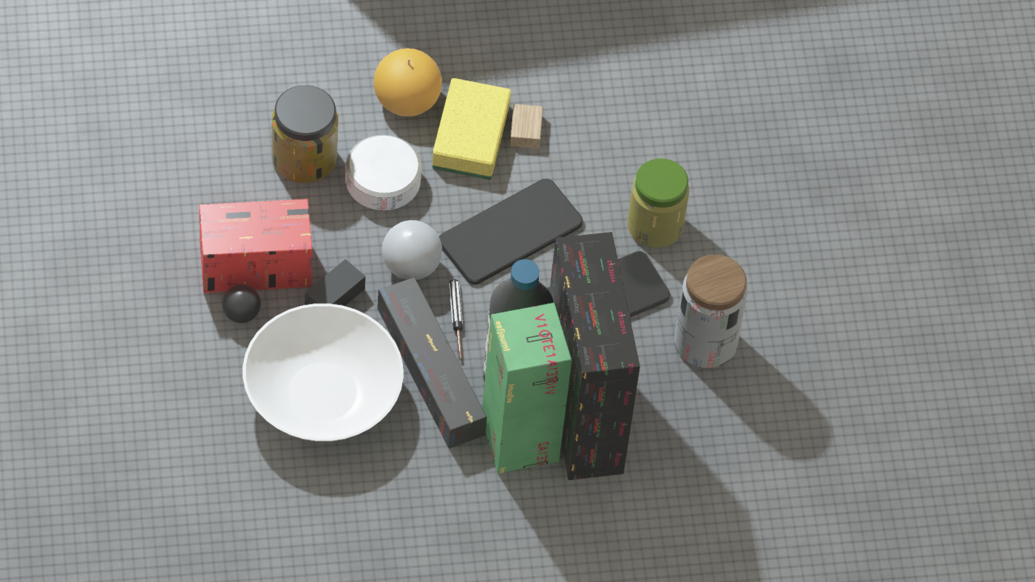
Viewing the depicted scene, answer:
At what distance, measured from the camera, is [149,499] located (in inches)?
177.04

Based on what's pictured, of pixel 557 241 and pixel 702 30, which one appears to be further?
pixel 702 30

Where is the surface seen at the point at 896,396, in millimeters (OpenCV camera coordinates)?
(417, 117, 4618)

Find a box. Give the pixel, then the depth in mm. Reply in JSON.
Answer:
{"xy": [432, 363], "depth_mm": 4561}

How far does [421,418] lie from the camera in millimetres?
4570

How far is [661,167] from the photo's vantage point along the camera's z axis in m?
4.647

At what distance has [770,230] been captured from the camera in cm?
472.6

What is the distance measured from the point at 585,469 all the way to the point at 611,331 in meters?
0.212

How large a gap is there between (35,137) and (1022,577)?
1.210 meters

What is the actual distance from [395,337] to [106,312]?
1.048 ft

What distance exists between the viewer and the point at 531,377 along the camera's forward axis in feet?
14.370

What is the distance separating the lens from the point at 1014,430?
181.21 inches

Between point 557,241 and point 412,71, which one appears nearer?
point 557,241

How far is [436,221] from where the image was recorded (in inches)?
185.33

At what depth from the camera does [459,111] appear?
15.578 ft

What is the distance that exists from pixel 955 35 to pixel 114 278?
1026 millimetres

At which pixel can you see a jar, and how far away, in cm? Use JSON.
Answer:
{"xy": [304, 134], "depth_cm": 464.3}

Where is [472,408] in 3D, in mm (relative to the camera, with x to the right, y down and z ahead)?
(-49, 127, 4532)
